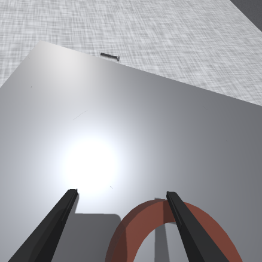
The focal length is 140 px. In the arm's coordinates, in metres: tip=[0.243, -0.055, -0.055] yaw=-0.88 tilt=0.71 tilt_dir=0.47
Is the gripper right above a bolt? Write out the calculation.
Bolt: at (111, 55)
Going straight down, the gripper lands at: (117, 192)
Error right in the picture ~ -0.017 m
Error up in the picture ~ 0.184 m
Picture right, in the arm's axes = (cos(yaw), sin(yaw)) = (cos(-0.88), sin(-0.88)) = (0.637, -0.771)
Picture up, in the arm's axes = (-sin(yaw), cos(yaw)) = (0.771, 0.637)
Move = error right * picture right + error up * picture up = -0.017 * (0.637, -0.771) + 0.184 * (0.771, 0.637) = (0.131, 0.130) m
Target = tip + move = (0.243, -0.055) + (0.131, 0.130) = (0.374, 0.075) m
Length of the move = sqrt(0.131**2 + 0.130**2) = 0.185 m
Lined up (within 0.02 m)? 0.185 >= 0.02, so no
